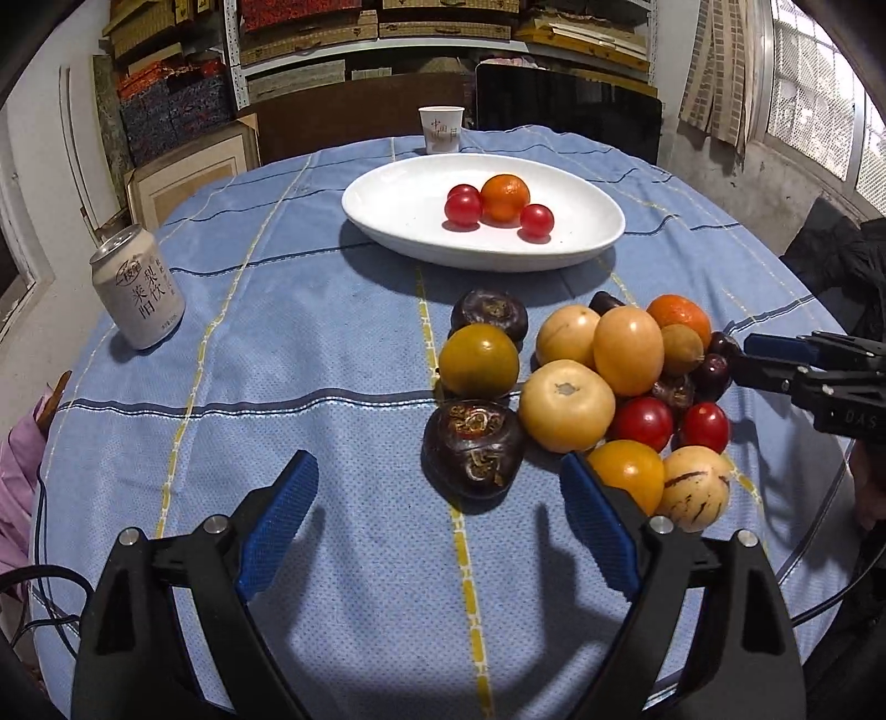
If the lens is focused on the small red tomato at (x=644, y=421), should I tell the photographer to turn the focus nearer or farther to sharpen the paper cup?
farther

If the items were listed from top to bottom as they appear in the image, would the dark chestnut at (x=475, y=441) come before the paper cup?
no

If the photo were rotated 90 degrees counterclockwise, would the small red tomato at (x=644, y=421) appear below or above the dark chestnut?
above

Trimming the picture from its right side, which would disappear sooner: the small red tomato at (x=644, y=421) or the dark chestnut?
the small red tomato

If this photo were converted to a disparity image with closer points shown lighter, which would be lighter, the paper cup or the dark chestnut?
the dark chestnut

